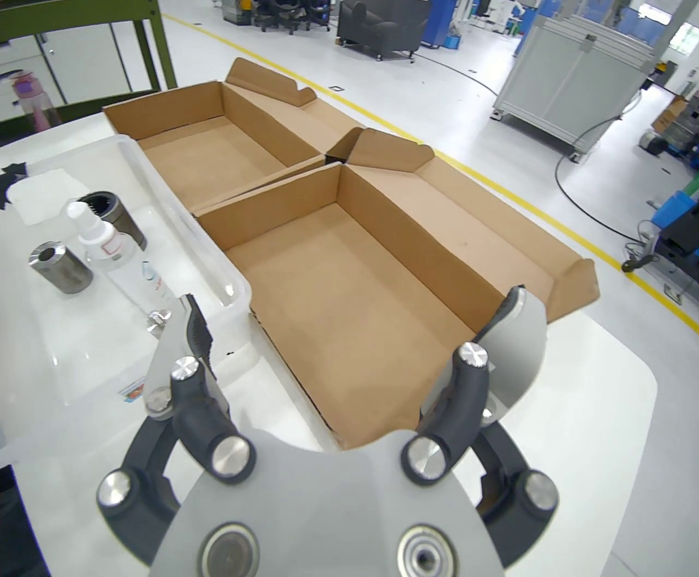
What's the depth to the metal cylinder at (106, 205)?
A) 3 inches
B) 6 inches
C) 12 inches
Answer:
C
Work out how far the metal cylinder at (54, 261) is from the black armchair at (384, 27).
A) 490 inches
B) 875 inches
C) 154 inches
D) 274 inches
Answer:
C
